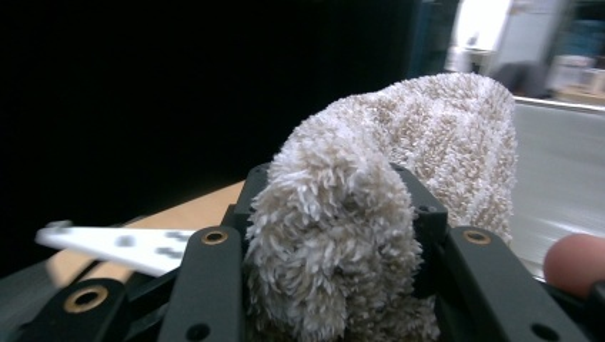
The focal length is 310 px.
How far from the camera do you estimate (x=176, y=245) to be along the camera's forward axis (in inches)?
6.99

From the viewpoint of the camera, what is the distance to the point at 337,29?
153.4 centimetres

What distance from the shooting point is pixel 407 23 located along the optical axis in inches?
64.75

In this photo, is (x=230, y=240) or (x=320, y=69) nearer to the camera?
(x=230, y=240)

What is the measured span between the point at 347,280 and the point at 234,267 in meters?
0.025

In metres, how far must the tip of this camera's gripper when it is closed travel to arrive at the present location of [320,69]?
1.529

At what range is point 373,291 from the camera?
0.069m

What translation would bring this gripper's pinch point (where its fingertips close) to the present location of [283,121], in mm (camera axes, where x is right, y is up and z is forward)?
(-96, 236, 1348)

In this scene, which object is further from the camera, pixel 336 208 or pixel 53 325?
pixel 336 208

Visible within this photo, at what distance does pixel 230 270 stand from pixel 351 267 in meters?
0.026

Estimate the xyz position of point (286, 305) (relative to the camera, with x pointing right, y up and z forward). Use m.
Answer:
(-0.003, -0.030, 0.068)

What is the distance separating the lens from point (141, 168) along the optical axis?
104.9 centimetres

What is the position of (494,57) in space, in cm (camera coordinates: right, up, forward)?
(176.6, 103.8, 282.3)

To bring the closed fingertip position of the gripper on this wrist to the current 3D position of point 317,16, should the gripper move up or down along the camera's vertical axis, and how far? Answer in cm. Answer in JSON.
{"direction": "up", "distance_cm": 73.4}

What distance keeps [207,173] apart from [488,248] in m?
1.266

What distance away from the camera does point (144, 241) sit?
0.584 feet

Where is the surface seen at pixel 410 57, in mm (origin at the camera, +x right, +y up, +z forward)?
(597, 624, 1703)

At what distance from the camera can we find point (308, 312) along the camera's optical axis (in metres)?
0.066

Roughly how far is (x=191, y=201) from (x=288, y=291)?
484 millimetres

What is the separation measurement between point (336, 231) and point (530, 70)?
3.436 m

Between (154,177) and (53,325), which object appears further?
(154,177)

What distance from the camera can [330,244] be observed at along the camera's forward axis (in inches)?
2.67

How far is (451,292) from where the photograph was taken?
2.73 inches

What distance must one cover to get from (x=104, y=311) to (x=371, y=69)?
5.965 feet

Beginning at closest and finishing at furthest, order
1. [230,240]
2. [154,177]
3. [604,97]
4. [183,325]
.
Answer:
[183,325] < [230,240] < [154,177] < [604,97]

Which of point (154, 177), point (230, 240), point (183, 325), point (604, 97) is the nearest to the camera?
point (183, 325)

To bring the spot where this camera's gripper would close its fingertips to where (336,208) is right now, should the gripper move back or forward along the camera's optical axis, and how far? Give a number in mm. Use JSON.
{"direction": "back", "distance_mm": 42}
